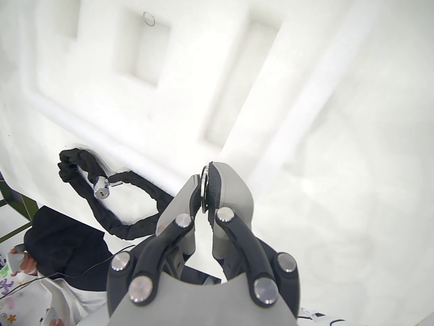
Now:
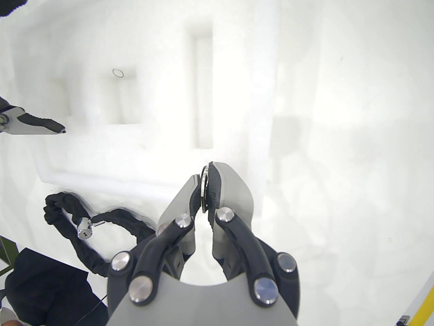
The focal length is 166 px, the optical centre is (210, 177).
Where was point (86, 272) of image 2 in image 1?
[102, 232]
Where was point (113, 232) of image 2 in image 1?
[131, 194]
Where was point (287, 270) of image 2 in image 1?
on the gripper
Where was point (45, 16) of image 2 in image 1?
out of view
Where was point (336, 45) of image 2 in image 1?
out of view
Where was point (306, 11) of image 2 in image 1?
out of view
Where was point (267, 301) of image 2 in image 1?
on the gripper
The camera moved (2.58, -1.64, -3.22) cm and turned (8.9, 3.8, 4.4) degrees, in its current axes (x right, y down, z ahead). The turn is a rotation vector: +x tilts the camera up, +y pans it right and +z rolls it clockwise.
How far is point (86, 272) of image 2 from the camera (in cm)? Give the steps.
Same point in image 1: (102, 232)
Lens distortion: too large to triangulate
Estimated depth ≈ 60.0 cm
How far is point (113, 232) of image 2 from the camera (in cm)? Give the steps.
Same point in image 1: (131, 194)
Lens distortion: small
Corrected for the turn = (131, 194) rotated by (-8.9, -3.8, -4.4) degrees = (117, 229)
Shift in x = 117 − 113 = 4 px, too small to triangulate
Estimated depth ≈ 28.4 cm
